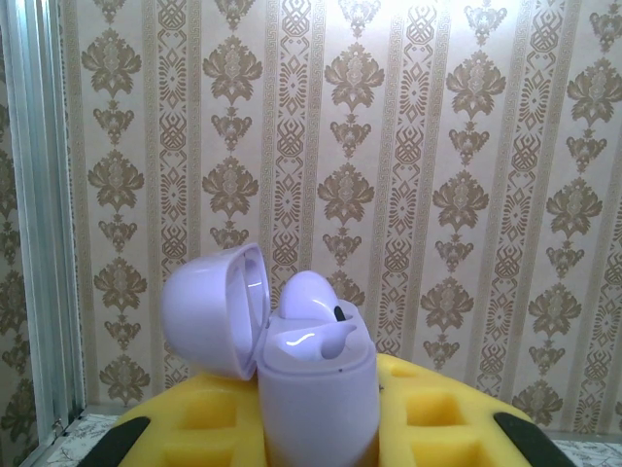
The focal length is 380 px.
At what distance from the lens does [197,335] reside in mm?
62

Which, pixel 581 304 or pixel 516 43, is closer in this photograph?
pixel 516 43

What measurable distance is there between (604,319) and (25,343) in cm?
73.2

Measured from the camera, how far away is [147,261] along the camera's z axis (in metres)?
0.48

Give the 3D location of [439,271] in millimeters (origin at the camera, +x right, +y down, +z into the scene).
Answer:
(160, 48, 482)

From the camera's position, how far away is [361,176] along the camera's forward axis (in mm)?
461

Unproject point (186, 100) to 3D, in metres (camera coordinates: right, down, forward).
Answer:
(-0.152, -0.158, 0.446)

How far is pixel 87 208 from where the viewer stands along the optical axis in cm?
47.2

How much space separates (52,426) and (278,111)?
49.2 centimetres

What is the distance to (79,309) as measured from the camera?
1.631 ft

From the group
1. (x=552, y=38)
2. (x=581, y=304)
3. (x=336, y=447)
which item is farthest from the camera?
(x=581, y=304)

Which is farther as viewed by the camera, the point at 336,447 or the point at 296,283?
the point at 296,283

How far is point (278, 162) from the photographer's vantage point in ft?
1.51

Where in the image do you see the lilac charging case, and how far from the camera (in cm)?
(316,390), 5.4 cm

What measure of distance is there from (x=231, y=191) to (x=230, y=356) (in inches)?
16.52

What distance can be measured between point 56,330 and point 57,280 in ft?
0.21

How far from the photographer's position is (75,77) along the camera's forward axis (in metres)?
0.44

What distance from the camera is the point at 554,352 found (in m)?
0.50
